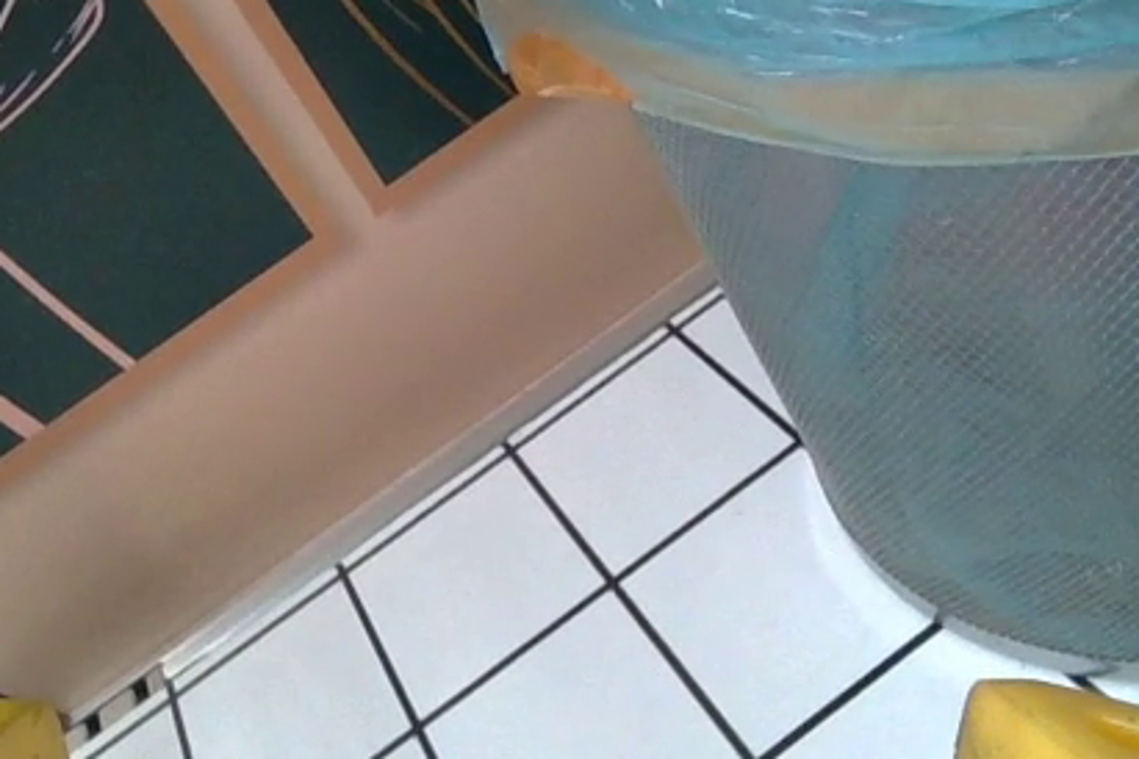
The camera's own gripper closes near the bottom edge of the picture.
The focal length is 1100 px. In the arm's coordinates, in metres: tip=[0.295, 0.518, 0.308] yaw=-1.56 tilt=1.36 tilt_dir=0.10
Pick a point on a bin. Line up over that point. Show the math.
Bin: pixel (1021, 164)
Spot straight below the gripper: below the picture
Gap right in the picture ≈ 0.078 m
Gap up in the picture ≈ 0.115 m
Picture right, in the arm's axes = (cos(yaw), sin(yaw)) = (cos(-1.56), sin(-1.56)) = (0.011, -1.000)
Picture up, in the arm's axes = (-sin(yaw), cos(yaw)) = (1.000, 0.011)
Move = gap right · picture right + gap up · picture up = 0.078 · (0.011, -1.000) + 0.115 · (1.000, 0.011) = (0.116, -0.077) m
Target = tip + move = (0.295, 0.518) + (0.116, -0.077) = (0.411, 0.441) m
Length of the move = √(0.116² + (-0.077)²) = 0.139 m
Lined up already (within 0.02 m)? 0.139 ≥ 0.02, so no
